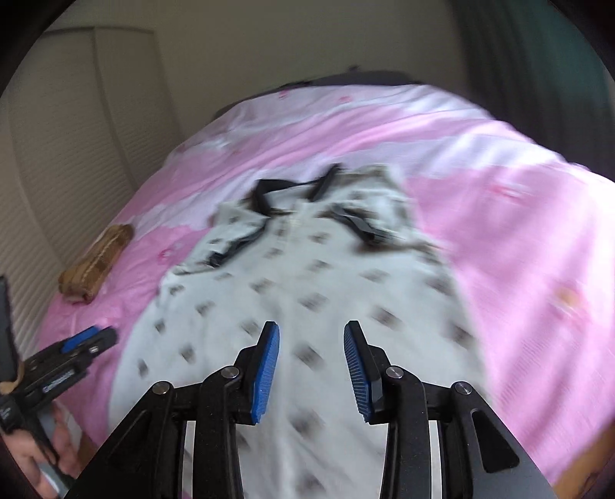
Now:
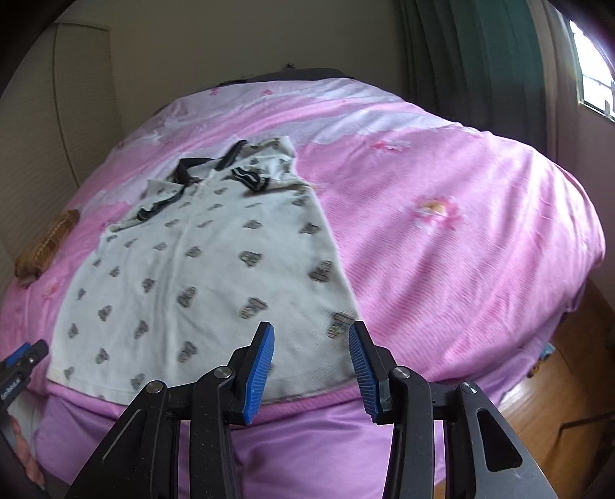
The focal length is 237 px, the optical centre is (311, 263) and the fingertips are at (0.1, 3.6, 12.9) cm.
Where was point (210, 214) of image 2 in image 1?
[314, 281]
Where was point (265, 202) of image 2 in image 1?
[387, 269]
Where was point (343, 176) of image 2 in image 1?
[471, 235]
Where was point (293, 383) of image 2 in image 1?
out of view
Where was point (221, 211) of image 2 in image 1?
[329, 278]
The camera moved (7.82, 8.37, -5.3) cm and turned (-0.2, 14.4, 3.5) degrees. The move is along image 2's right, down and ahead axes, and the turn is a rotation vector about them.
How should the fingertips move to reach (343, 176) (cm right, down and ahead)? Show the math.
In image 1: (471, 235)
Lens distortion: significant, but it mostly cancels in the depth
Without the rotation = (471, 235) rotated by (0.2, -14.4, -3.5) degrees = (394, 231)
Parallax in y = 231 - 176 = 55 px
Pixels from centre = 231 - 263 = -32 px
Depth = (focal length * move down - pixels from centre * move ahead) / parallax = (237 * 8.37 - (-32) * (-5.3)) / 55 = (1983.69 - 169.6) / 55 = 1814.09 / 55 = 33.0 cm
Right of the camera: about 4.7 cm
Down from the camera: about -12.8 cm
Offset = (right, down, depth) - fingertips = (4.7, -12.8, 33.0) - (0.1, 3.6, 12.9) = (4.6, -16.4, 20.1) cm
Would closing now pinch that exact spot? no
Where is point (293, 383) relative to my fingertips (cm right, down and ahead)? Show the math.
In image 1: out of view, so can't triangulate
Estimated depth: about 14.4 cm
Right of the camera: about -1.2 cm
Down from the camera: about 8.0 cm
Offset = (right, down, depth) - fingertips = (-1.2, 8.0, 14.4) - (0.1, 3.6, 12.9) = (-1.3, 4.4, 1.5) cm
Would closing now pinch that exact spot? no
